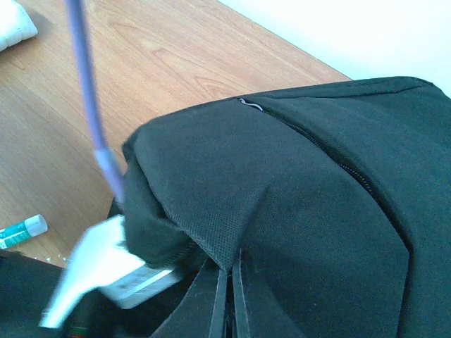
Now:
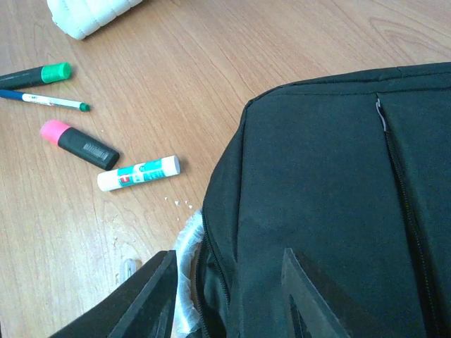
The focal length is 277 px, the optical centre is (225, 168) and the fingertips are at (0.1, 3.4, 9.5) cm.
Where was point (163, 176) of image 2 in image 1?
[29, 237]
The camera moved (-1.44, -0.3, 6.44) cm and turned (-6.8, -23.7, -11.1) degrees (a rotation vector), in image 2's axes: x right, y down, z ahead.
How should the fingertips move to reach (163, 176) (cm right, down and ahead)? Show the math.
Match in image 1: (29, 237)
Lens distortion: small
With the camera's turn undone = (29, 237) rotated by (6.8, 23.7, 11.1) degrees = (165, 172)
Disparity in y = 172 - 176 = -4 px, too small to triangulate
Depth ~ 27.8 cm
Right of the camera = (x - centre x) * depth / focal length = (163 - 225) * 27.8 / 277 = -6.2 cm
Down from the camera = (y - centre y) * depth / focal length = (176 - 168) * 27.8 / 277 = 0.8 cm
Offset = (right, down, depth) - fingertips = (-6.2, 0.8, 27.8) - (0.1, 3.4, 9.5) = (-6.3, -2.6, 18.3) cm
Between the fingers? no
